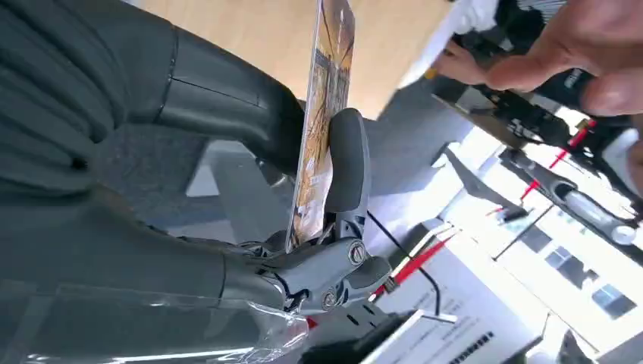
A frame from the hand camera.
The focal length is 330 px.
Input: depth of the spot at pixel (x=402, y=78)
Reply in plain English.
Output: Its depth is about 0.60 m.
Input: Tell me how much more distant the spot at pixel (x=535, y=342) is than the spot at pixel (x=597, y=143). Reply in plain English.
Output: Looks like 3.12 m.
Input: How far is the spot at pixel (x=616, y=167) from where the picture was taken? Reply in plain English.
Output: 1.43 m from the camera.
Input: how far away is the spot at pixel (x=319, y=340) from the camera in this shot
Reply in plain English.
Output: The depth is 1.08 m.
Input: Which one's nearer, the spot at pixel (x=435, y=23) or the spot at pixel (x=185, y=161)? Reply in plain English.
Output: The spot at pixel (x=435, y=23), I think.
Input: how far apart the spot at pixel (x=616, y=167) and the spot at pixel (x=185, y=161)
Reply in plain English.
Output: They're about 1.89 m apart.
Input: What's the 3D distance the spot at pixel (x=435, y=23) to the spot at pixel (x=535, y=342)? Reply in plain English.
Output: The distance is about 5.65 m.
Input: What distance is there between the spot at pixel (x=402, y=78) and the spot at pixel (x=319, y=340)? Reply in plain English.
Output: approx 0.87 m
